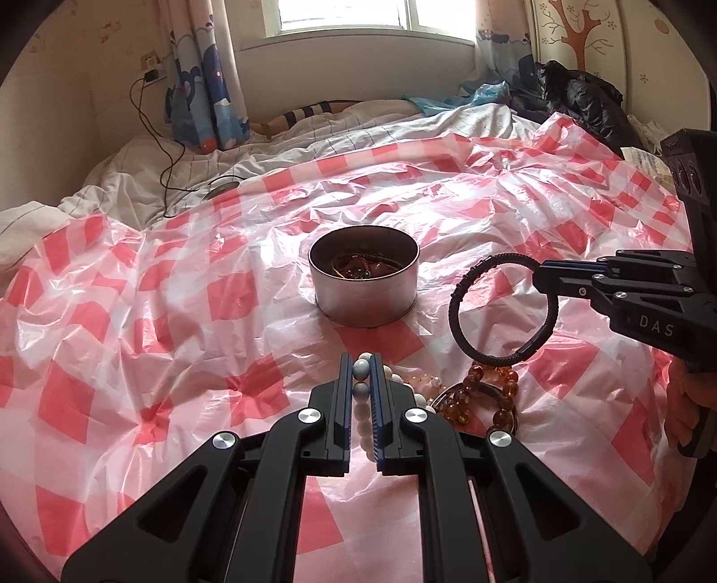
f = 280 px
Query: Which of the surface at 442,240 and the surface at 240,292 is at the greater distance from the camera?
A: the surface at 442,240
B: the surface at 240,292
Result: A
Query: is the surface at 500,387 nearer to camera compared to the surface at 462,183
A: Yes
B: No
Result: A
Query: Distance from camera to the surface at 378,135: does it exceed 200 cm?
A: No
B: Yes
Result: A
Query: Which is farther out, the surface at 362,276 or the surface at 263,76?
A: the surface at 362,276
B: the surface at 263,76
Result: B
Query: how far is it the surface at 263,76 to the surface at 378,135
A: 57 cm
B: 122 cm
Result: A
Query: Distance between the surface at 500,387 and the surface at 462,183 please
A: 41 cm
B: 26 cm
Result: A
